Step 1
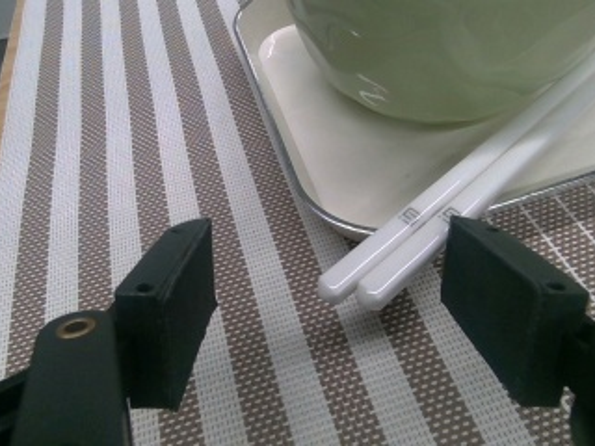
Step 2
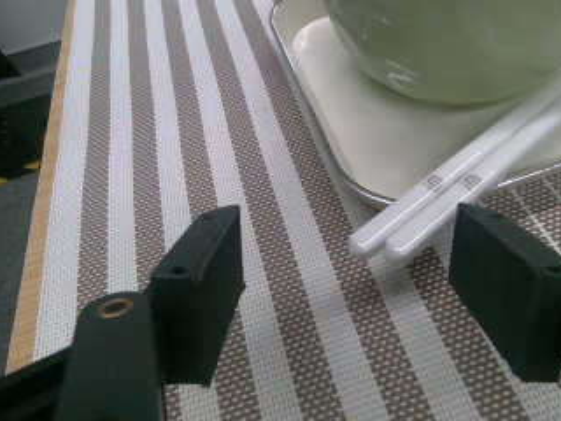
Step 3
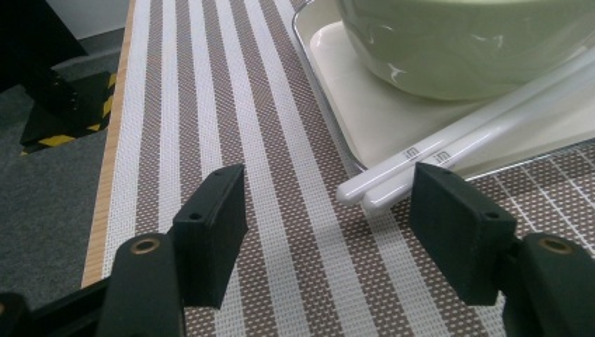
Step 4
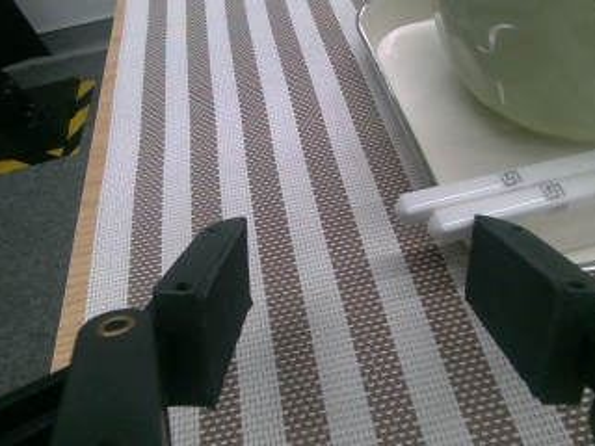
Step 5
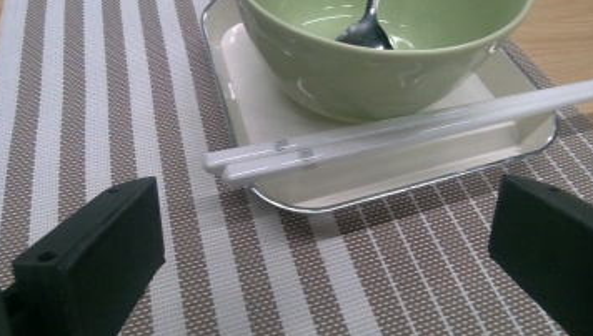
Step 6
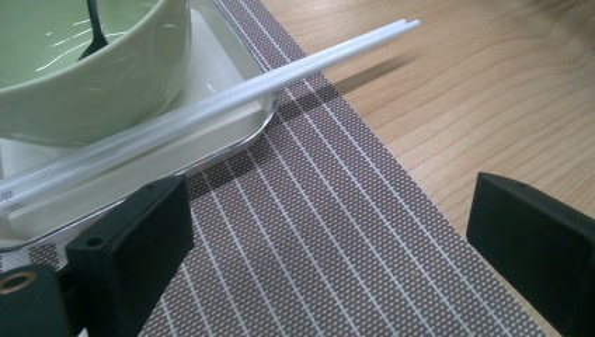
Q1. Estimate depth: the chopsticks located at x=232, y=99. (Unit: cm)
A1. ~14.7 centimeters

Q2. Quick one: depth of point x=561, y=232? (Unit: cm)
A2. ~6.6 centimeters

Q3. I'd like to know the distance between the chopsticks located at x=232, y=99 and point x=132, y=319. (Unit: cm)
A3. ~10.6 centimeters

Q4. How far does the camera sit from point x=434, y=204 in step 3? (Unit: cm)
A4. ~8.3 centimeters

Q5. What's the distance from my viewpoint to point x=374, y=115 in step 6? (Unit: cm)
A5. ~17.2 centimeters

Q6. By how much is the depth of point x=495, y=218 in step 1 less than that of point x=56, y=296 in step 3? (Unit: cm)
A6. 66.2 centimeters

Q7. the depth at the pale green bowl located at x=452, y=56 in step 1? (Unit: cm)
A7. ~10.8 centimeters

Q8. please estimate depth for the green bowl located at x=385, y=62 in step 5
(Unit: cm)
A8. ~11.6 centimeters

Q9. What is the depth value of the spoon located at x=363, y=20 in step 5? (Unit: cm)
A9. ~18.1 centimeters

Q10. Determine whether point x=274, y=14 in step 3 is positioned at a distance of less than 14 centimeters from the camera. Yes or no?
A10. No

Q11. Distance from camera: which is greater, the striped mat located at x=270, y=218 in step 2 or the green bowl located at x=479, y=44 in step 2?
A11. The striped mat

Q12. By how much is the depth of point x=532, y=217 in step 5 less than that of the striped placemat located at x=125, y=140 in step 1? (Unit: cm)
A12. 9.2 centimeters

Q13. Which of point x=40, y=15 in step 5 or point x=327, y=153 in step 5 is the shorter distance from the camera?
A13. Point x=327, y=153 in step 5

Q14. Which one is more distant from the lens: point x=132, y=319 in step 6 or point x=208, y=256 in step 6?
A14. Point x=208, y=256 in step 6

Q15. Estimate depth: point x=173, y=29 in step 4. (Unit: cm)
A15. ~22.8 centimeters

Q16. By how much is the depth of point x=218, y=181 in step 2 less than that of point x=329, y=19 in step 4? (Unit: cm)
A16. 4.8 centimeters

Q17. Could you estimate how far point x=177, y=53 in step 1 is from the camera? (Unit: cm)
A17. ~20.8 centimeters

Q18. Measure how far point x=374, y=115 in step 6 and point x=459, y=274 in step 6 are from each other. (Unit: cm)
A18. ~9.0 centimeters

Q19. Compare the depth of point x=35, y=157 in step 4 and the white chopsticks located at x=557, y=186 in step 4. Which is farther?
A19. Point x=35, y=157 in step 4

